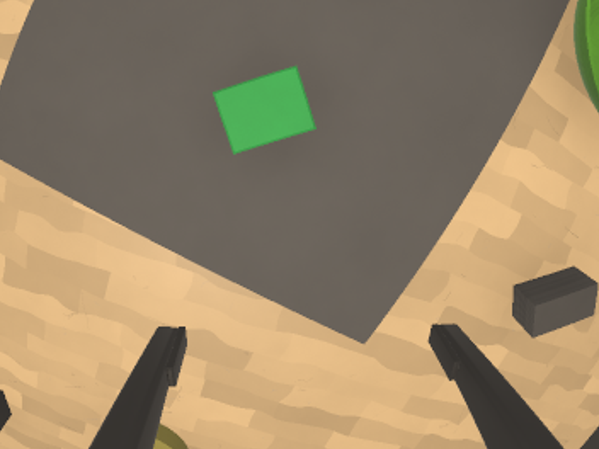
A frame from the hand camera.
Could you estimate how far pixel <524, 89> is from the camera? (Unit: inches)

9.6 in

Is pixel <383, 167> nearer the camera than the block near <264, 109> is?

no

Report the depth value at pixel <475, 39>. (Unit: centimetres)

23.3 cm

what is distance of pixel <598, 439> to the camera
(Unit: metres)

1.731 m

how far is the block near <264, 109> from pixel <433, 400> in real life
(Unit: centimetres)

27.4 cm

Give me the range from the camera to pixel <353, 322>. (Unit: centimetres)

28.9 cm

